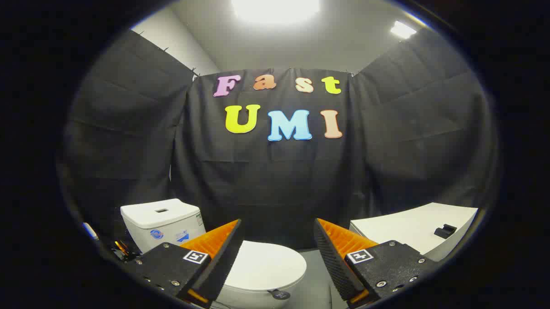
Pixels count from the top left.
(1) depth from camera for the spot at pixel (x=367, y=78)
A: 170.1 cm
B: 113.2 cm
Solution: B
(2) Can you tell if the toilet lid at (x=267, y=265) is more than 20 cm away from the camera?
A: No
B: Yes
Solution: B
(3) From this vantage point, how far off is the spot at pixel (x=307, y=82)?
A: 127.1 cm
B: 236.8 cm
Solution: A
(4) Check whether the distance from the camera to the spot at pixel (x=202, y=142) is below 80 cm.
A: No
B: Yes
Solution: A
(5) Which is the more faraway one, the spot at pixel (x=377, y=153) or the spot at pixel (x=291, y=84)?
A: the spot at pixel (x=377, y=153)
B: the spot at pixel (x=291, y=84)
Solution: B
